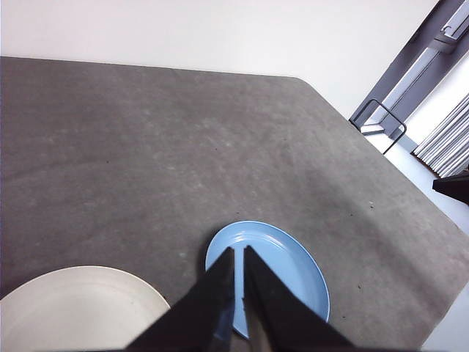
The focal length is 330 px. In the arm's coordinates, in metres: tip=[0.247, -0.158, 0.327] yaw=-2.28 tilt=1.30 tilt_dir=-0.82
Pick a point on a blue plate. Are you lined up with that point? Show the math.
Blue plate: pixel (285, 272)
Going straight down, the gripper lands: below the picture
Offset right in the picture ~ 0.195 m
Offset up in the picture ~ 0.252 m
Picture right, in the arm's axes = (cos(yaw), sin(yaw)) = (cos(-2.28), sin(-2.28)) = (-0.651, -0.759)
Picture up, in the arm's axes = (-sin(yaw), cos(yaw)) = (0.759, -0.651)
Move = offset right * picture right + offset up * picture up = 0.195 * (-0.651, -0.759) + 0.252 * (0.759, -0.651) = (0.064, -0.312) m
Target = tip + move = (0.247, -0.158) + (0.064, -0.312) = (0.311, -0.470) m
Distance to move = sqrt(0.064**2 + (-0.312)**2) = 0.318 m
Lined up (within 0.02 m)? 0.318 >= 0.02, so no
